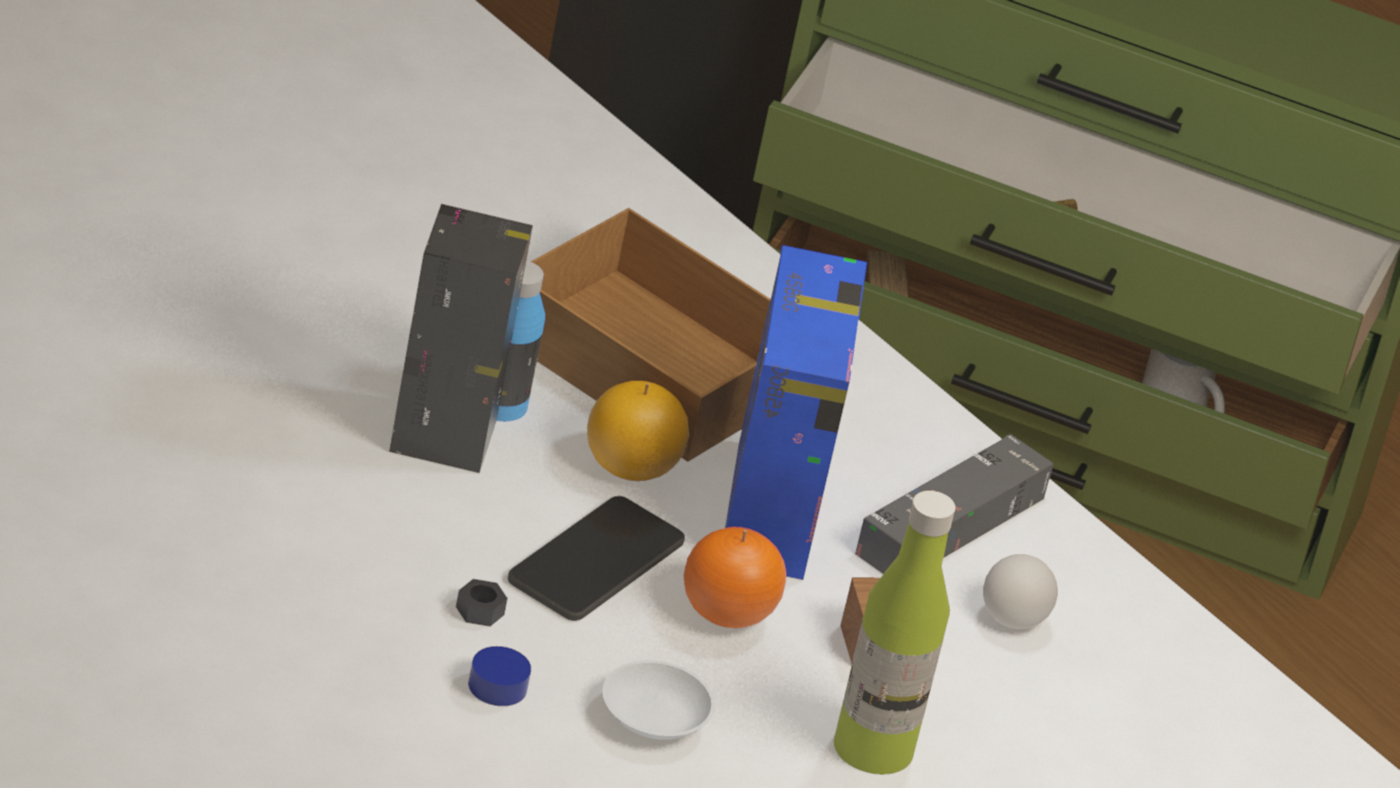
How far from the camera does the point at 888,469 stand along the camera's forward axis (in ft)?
14.487

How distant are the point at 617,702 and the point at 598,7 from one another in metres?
1.689

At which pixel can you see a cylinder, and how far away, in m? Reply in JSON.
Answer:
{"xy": [499, 676], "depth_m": 4.109}

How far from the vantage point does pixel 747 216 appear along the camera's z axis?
19.768ft

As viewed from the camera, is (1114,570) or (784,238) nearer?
(1114,570)

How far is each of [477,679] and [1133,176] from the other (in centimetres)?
164.9

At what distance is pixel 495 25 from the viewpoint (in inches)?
189.41

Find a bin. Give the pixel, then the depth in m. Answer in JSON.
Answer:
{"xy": [652, 322], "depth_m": 4.510}

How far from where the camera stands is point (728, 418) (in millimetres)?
4396

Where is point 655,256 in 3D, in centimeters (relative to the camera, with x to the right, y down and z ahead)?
(-3.6, -11.0, 452.2)

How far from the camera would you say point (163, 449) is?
4284 millimetres

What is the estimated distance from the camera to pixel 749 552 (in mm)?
4193

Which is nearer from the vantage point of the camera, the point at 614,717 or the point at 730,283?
the point at 614,717

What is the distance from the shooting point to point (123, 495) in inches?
166.63

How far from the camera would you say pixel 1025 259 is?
5.442 m

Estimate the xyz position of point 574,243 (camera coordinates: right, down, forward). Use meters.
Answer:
(-0.099, -0.119, 4.479)

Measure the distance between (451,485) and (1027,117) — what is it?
1.431 m

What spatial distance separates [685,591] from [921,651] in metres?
0.236

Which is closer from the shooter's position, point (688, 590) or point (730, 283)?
point (688, 590)
